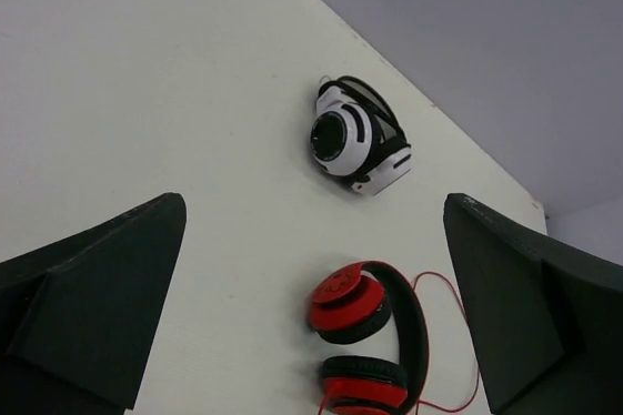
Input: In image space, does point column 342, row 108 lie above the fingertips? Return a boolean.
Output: True
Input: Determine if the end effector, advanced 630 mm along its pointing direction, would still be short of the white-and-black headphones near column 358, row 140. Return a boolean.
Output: False
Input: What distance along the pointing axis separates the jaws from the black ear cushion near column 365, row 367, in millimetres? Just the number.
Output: 23
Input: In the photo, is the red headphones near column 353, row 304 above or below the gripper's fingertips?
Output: Below
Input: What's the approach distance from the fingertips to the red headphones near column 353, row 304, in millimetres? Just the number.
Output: 79
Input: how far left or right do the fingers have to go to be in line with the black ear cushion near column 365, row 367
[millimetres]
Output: right by 40
